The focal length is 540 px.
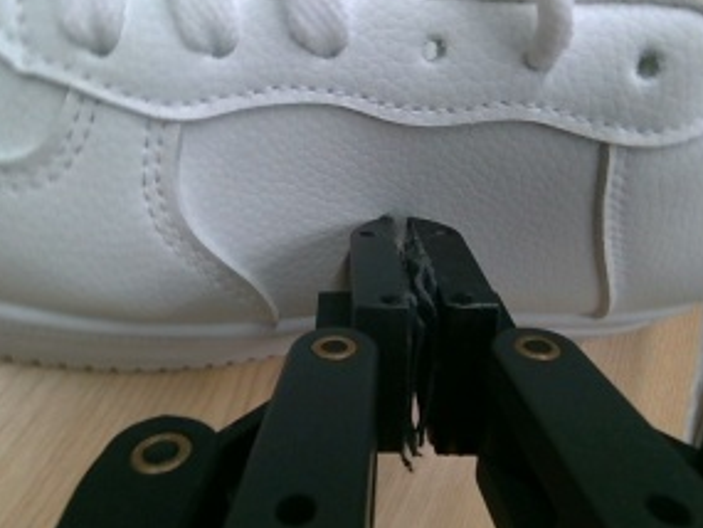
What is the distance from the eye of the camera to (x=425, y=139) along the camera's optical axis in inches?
3.73

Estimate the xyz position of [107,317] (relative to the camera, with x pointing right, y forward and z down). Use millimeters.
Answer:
(-46, 101, 10)

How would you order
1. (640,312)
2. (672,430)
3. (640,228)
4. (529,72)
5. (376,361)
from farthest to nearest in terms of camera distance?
1. (672,430)
2. (640,312)
3. (640,228)
4. (529,72)
5. (376,361)

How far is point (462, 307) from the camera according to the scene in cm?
7.4

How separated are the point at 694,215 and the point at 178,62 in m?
0.103

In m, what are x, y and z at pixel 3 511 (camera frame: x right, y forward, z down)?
(-0.071, 0.108, 0.050)

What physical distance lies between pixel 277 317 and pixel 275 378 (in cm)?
3.7

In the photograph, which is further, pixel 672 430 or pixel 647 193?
pixel 672 430

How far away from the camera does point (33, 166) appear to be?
0.082m

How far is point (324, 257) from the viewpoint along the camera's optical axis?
0.317 ft

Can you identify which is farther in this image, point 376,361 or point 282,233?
point 282,233

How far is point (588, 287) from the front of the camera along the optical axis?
0.118 meters

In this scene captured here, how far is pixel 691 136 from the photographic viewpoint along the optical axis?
3.77 inches

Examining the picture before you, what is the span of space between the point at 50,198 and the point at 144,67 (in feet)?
0.086

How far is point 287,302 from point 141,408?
5.2 cm

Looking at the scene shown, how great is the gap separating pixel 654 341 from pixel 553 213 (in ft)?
0.405

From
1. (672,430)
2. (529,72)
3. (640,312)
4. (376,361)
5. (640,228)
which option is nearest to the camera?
(376,361)

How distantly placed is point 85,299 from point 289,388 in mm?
54

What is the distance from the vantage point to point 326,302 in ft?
0.276

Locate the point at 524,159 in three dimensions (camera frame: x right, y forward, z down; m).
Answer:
(0.032, 0.098, -0.019)

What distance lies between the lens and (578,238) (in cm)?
11.1

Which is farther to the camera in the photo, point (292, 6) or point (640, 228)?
point (640, 228)

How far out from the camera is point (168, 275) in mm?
96
